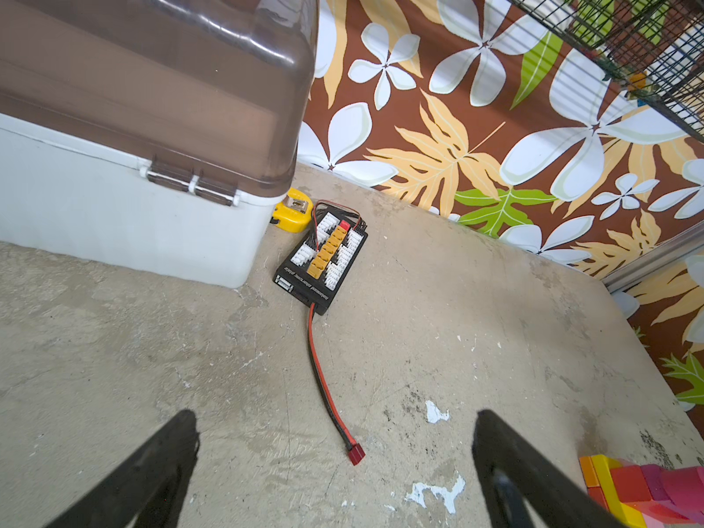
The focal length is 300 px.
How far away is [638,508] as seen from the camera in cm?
32.5

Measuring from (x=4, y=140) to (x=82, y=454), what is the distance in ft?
0.608

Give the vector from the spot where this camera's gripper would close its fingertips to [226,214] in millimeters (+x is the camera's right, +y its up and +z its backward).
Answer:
(-84, 83, -112)

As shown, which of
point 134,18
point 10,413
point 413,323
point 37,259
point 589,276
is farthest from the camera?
point 589,276

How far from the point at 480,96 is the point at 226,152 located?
40.9cm

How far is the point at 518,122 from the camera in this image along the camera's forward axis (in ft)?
1.539

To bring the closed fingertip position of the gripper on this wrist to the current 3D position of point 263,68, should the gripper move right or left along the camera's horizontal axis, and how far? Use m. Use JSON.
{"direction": "left", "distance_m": 0.039}

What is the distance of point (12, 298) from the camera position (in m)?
0.211

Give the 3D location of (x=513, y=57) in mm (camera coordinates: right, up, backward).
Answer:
(215, 258, -405)

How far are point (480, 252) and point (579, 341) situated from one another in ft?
0.688

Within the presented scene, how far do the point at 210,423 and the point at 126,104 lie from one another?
21.1 centimetres

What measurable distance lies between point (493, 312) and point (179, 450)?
0.466m

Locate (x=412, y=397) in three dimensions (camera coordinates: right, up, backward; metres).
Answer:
(0.063, -0.133, -0.319)

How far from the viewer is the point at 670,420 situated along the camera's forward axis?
0.512 m

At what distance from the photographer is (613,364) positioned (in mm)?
530

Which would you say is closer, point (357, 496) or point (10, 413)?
point (10, 413)

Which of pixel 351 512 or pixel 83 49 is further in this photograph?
pixel 351 512

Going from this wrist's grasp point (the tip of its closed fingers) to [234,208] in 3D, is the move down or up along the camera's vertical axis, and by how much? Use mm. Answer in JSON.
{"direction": "up", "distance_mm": 86}

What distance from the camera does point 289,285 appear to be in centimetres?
31.6

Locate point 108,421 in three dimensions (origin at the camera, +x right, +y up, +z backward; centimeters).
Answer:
(-17.2, -10.4, -19.9)

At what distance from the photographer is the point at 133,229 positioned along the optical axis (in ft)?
0.700

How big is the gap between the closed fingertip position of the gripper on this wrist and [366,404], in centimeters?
21.4

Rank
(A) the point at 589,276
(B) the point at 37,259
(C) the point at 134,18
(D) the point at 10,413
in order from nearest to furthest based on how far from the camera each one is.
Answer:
(C) the point at 134,18 < (D) the point at 10,413 < (B) the point at 37,259 < (A) the point at 589,276

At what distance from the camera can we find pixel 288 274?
31.6cm

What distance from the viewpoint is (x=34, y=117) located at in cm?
14.7

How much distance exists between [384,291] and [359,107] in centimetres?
26.3

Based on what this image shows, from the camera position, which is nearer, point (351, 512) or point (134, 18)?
point (134, 18)
